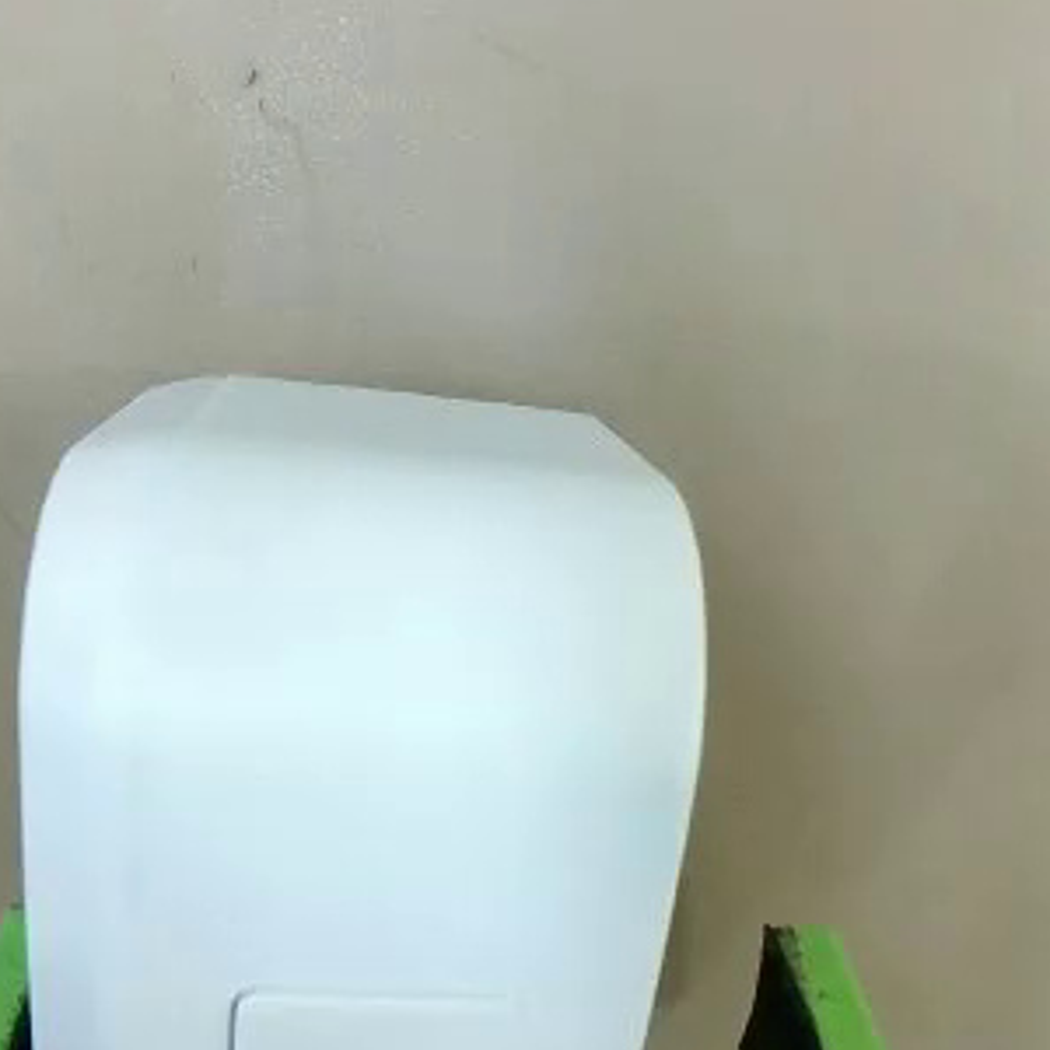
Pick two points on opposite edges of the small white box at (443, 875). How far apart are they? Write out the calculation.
True size ~ 4.7 cm
Edges: (24, 870), (678, 879)
Size in the image = sqrt((678 - 24)**2 + (879 - 870)**2) = 654 px
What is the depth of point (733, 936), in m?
0.16
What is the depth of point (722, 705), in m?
0.15
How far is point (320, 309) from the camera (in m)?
0.15
